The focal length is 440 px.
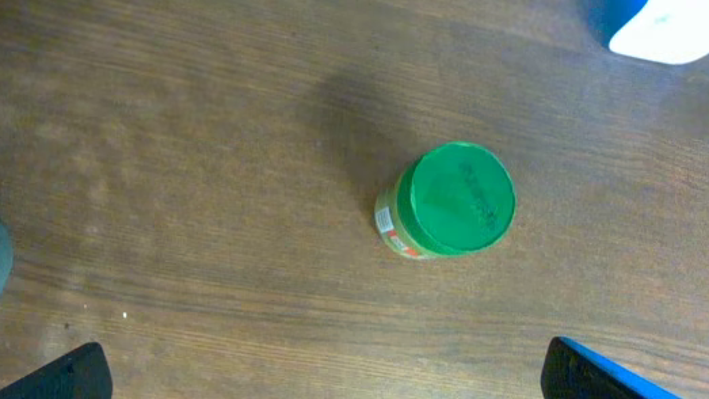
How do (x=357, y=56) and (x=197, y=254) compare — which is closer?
(x=197, y=254)

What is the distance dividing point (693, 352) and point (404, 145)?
0.958 ft

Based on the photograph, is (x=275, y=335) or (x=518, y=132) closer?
(x=275, y=335)

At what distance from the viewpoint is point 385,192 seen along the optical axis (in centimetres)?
31.4

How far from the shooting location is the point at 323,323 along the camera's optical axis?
1.033ft

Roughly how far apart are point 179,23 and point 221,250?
17.8cm

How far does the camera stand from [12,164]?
29.1cm

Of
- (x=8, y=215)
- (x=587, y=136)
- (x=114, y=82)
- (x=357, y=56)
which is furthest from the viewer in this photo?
(x=587, y=136)

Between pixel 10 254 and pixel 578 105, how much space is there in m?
0.452

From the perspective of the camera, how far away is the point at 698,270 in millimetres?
386

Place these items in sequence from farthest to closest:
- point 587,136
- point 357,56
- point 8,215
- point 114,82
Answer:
point 587,136 > point 357,56 > point 114,82 > point 8,215

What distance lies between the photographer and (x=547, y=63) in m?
0.394

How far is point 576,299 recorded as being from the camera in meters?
0.359

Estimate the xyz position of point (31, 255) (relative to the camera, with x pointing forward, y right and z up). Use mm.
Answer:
(284, -219, -38)

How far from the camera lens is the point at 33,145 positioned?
296 millimetres

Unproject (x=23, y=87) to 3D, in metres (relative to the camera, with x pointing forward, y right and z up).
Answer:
(0.302, -0.238, 0.081)

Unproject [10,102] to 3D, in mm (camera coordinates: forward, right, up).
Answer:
(298, -245, 69)

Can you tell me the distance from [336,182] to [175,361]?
0.170 meters

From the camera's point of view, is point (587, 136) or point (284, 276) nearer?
point (284, 276)

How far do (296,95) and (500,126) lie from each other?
170 mm

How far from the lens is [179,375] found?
0.289m

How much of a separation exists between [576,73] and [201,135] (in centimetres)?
32.3

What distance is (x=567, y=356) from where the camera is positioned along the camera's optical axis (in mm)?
89
